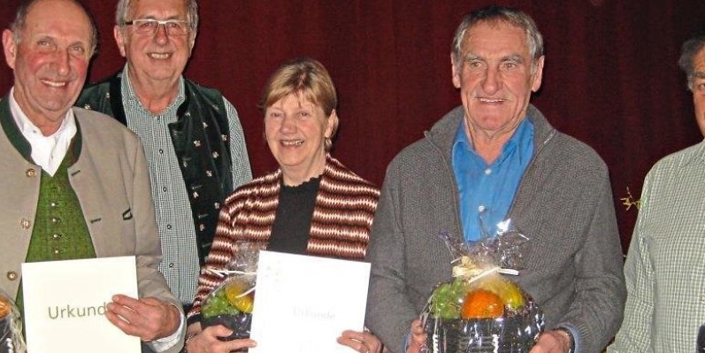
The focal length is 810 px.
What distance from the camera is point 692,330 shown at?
2.80 metres

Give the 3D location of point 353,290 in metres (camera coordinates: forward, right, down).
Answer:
(2.85, 0.00, 0.40)

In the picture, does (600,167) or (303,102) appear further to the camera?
(303,102)

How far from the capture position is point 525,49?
9.46 ft

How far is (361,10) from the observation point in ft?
18.7

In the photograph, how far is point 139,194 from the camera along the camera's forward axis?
321 cm

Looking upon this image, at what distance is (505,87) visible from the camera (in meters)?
2.86

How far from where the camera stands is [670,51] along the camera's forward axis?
6.00 metres

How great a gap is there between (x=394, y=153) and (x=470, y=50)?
2.93 metres

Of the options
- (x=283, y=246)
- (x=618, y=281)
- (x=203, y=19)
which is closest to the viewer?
(x=618, y=281)

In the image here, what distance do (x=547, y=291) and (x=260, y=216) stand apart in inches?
48.4

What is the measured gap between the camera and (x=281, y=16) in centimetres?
565

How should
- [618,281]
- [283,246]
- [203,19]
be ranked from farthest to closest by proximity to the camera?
[203,19]
[283,246]
[618,281]

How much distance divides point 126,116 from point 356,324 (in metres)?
1.58

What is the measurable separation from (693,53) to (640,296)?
36.2 inches

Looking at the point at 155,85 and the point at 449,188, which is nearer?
the point at 449,188

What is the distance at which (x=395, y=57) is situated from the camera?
18.9 ft

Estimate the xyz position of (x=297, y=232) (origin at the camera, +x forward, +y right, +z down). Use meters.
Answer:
(3.31, -0.22, 0.23)

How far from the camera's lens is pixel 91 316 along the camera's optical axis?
108 inches

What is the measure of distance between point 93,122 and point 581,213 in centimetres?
190

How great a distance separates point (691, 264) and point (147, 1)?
2.56 m

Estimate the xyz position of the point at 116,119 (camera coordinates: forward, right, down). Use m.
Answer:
(3.57, -1.04, -0.25)
